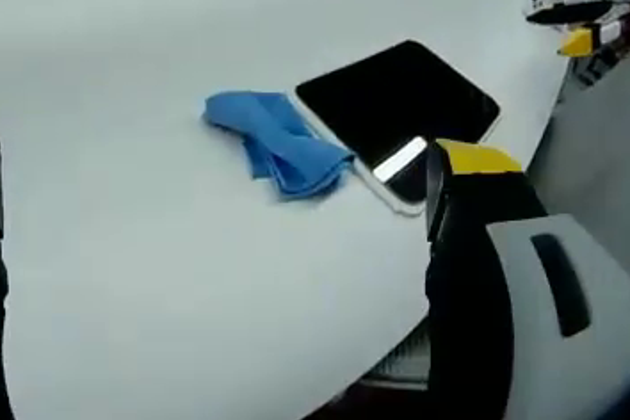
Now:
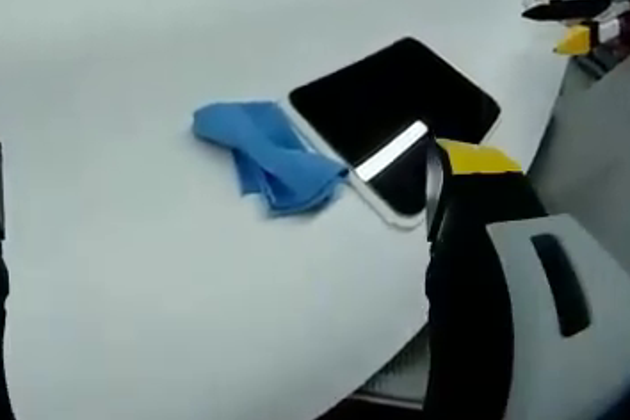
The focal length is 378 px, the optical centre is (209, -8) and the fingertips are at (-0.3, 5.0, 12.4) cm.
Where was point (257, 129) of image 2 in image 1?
[268, 114]
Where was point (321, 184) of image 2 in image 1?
[328, 167]
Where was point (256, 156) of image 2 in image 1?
[266, 142]
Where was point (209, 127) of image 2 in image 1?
[220, 113]
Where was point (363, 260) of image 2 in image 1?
[368, 249]
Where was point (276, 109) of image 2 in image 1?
[284, 100]
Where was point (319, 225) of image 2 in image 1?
[326, 208]
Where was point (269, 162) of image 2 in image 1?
[279, 147]
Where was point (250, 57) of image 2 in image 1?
[254, 54]
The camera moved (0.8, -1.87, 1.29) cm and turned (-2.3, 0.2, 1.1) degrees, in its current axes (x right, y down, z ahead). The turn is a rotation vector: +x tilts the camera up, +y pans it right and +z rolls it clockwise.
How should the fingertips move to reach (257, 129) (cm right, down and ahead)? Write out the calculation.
Match in image 1: (268, 114)
Lens distortion: small
Without the rotation = (268, 114) rotated by (2.3, -0.2, -1.1) degrees = (268, 96)
Disparity in y = 96 − 129 = -33 px
Pixels from centre = 96 − (-8) = 104 px
Depth = (focal length × move down − pixels from centre × move ahead) / disparity = (378 × (-1.87) − 104 × 1.29) / (-33) = (-706.86 − 134.16) / (-33) = -841.02 / (-33) = 25.5 cm
Right of the camera ≈ 3.4 cm
Down from the camera ≈ 9.7 cm
From the fingertips = (right, down, depth) − fingertips = (3.4, 9.7, 25.5) − (-0.3, 5.0, 12.4) = (3.7, 4.7, 13.1) cm
Between the fingers? no
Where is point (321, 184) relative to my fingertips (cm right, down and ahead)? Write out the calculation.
Match in image 1: (328, 167)
Lens distortion: too large to triangulate
Depth by eye ≈ 23.0 cm
Right of the camera ≈ 7.8 cm
Down from the camera ≈ 13.3 cm
From the fingertips = (right, down, depth) − fingertips = (7.8, 13.3, 23.0) − (-0.3, 5.0, 12.4) = (8.1, 8.3, 10.6) cm
Between the fingers? no
